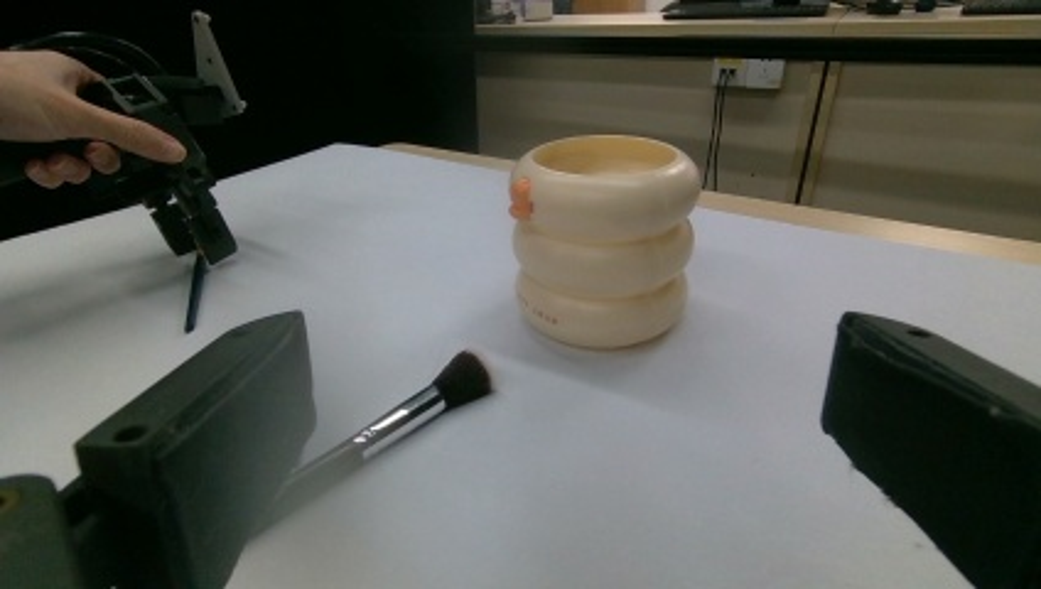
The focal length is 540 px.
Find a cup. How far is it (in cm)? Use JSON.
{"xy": [607, 239], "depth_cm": 26.1}
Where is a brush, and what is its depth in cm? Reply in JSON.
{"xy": [406, 418], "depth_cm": 24.7}
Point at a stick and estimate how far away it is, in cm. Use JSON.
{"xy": [192, 295], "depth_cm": 37.0}
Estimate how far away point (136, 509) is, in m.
0.056
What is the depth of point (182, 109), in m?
0.379
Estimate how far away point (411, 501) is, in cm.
21.6
